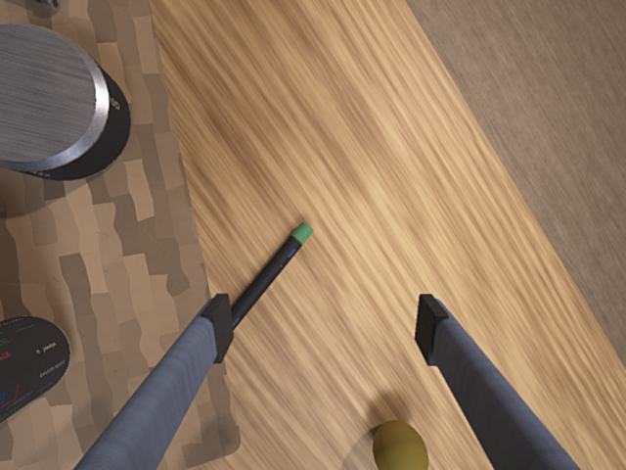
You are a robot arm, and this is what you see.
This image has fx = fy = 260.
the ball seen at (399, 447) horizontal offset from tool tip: 5.5 centimeters to the right
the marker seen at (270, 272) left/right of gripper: left
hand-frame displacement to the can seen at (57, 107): 15.2 centimeters to the left, then 9.6 centimeters up, then 5.6 centimeters forward
